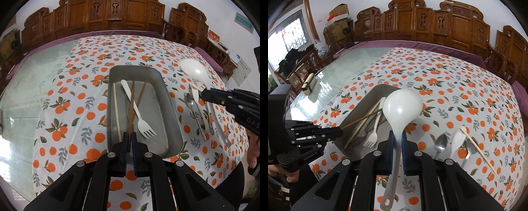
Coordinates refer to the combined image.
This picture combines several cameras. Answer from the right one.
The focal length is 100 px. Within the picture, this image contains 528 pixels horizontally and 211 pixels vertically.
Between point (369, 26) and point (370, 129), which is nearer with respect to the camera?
point (370, 129)

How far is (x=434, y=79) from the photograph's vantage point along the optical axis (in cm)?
35.3

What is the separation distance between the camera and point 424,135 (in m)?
0.233

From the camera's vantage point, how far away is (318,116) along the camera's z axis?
0.314 meters

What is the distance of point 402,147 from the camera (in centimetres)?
9.5

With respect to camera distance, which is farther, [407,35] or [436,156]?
[407,35]

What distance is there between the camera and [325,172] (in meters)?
0.187

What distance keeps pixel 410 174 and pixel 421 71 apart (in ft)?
1.319

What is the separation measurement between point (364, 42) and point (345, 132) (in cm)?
164.1

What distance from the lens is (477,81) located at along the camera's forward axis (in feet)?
1.087

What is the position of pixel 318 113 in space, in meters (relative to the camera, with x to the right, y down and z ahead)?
(-0.338, 0.017, 0.330)

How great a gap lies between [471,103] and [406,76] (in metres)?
0.266

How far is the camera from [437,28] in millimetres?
803

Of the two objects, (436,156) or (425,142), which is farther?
(425,142)

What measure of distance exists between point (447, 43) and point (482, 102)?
0.982m

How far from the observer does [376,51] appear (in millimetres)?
611

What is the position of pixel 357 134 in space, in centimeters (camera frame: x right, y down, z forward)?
(-11.0, 6.9, 25.2)
